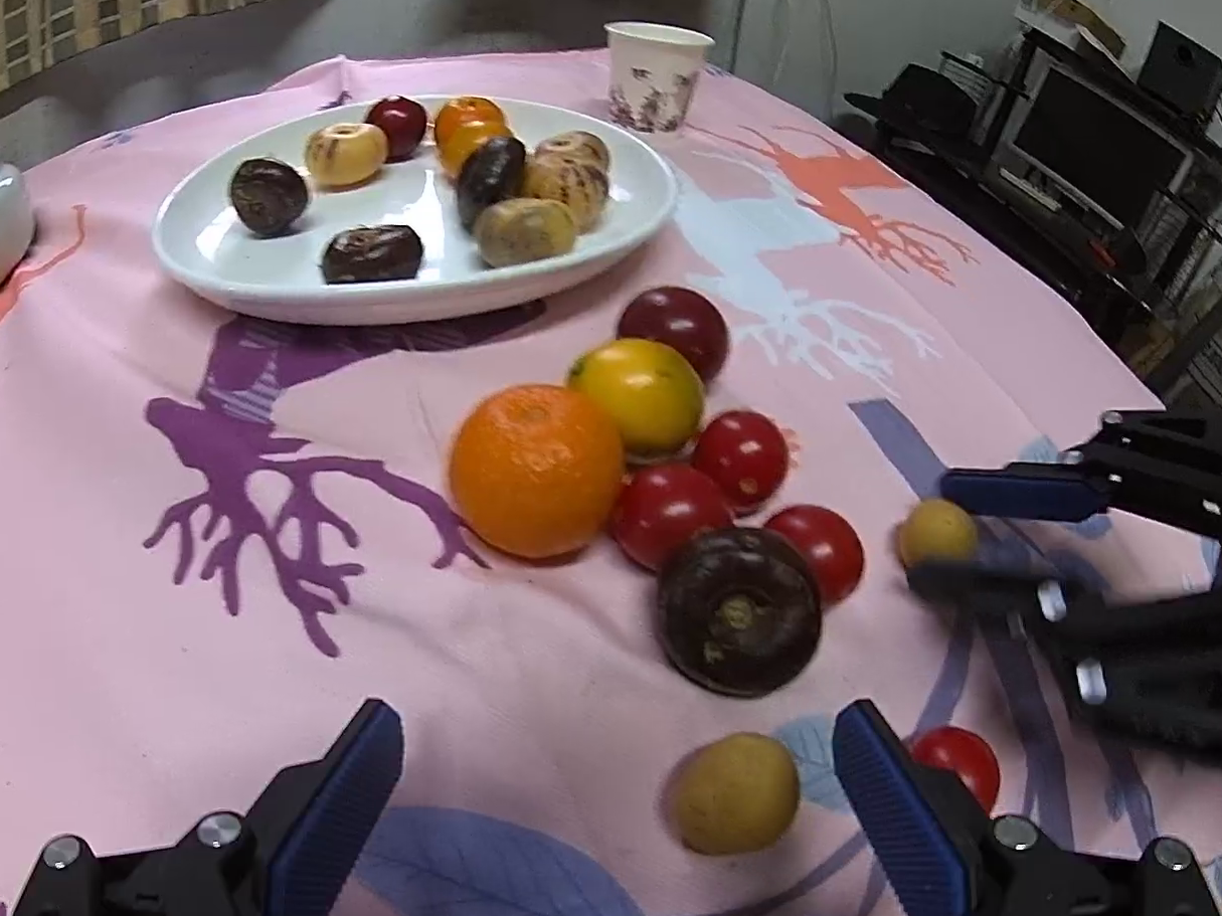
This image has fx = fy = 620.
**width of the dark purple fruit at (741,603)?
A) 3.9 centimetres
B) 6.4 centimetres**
A

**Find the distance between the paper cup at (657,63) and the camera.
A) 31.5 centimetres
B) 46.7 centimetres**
A

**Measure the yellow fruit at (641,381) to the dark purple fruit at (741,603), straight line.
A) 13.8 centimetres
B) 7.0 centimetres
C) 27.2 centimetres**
B

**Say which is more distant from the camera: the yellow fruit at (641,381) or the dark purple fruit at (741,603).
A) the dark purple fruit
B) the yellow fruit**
B

